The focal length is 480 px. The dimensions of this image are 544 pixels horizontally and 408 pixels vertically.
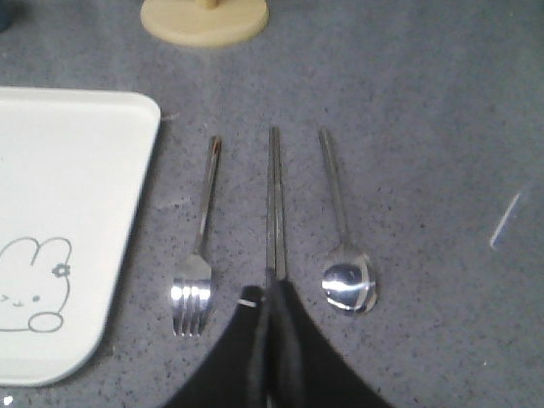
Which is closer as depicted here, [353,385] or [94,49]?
[353,385]

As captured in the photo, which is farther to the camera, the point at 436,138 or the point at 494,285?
the point at 436,138

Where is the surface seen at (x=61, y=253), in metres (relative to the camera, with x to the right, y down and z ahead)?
(-0.145, 0.034, 0.331)

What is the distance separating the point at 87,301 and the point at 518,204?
1.062 ft

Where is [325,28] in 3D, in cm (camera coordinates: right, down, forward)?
(6.1, -20.1, 55.1)

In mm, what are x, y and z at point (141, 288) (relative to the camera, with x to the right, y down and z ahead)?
(-86, 55, 318)

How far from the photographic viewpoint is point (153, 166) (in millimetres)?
392

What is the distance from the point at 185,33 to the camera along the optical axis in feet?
1.69

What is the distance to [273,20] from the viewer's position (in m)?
0.56

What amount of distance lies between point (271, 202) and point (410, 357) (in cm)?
14.6

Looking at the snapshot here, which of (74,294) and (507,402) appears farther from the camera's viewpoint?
(74,294)

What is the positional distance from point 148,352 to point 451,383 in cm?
17.9

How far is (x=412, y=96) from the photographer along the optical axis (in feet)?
1.54

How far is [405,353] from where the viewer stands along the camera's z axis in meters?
0.30

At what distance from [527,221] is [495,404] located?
0.493 feet

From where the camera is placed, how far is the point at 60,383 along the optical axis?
0.28 metres

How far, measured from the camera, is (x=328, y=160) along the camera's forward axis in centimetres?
39.9

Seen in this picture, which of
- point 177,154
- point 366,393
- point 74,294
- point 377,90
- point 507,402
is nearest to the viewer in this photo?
point 366,393

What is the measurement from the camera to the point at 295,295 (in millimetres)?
107

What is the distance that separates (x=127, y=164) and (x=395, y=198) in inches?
8.52

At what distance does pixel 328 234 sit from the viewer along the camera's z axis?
355 millimetres

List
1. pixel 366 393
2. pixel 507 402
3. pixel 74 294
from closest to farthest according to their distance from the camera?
1. pixel 366 393
2. pixel 507 402
3. pixel 74 294

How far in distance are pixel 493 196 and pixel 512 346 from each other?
128 millimetres
